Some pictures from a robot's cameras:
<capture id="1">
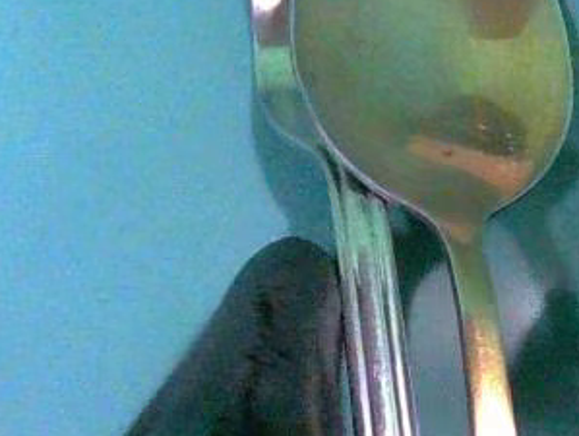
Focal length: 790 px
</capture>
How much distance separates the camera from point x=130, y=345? 4.1 in.
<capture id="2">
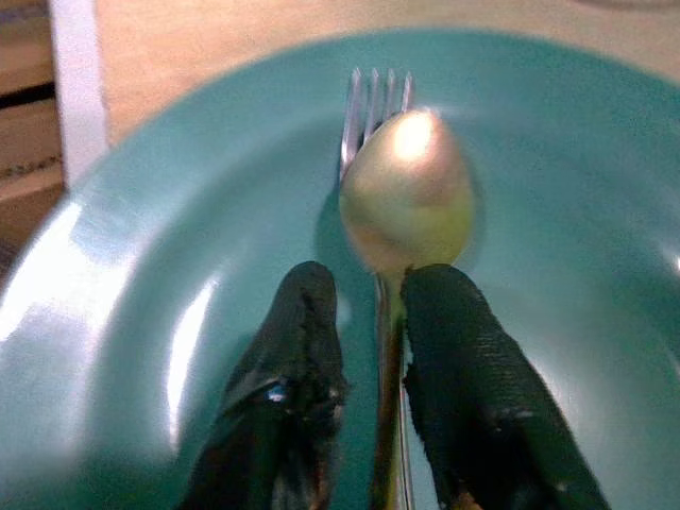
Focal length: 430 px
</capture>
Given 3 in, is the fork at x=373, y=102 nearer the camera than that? No.
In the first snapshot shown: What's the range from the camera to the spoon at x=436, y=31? 4.1 in.
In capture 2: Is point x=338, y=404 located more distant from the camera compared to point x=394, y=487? No.
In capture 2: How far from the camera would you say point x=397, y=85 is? 5.1 in.
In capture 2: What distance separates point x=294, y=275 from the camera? 3.7 in.
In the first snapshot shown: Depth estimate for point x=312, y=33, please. 4.1 in.
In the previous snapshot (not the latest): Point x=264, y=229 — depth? 4.3 in.
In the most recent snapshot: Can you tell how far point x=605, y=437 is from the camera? 4.2 in.
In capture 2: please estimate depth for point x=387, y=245 4.7 in.
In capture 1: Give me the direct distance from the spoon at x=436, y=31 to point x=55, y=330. 2.4 in.
